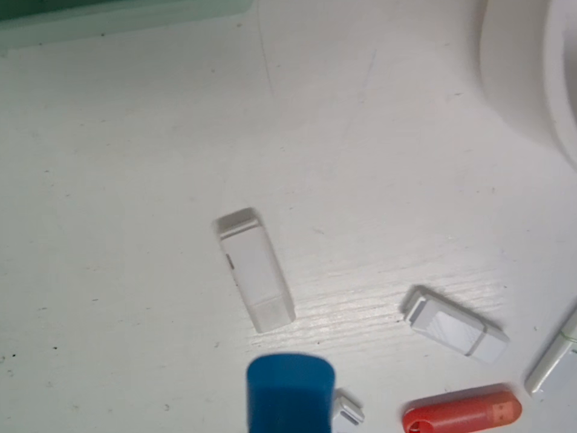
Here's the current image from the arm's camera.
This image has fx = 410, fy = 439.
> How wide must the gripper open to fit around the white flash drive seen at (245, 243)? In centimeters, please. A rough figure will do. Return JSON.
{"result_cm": 2}
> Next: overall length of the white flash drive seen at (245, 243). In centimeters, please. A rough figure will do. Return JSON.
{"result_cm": 6}
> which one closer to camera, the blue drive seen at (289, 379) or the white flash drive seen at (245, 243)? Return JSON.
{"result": "blue drive"}
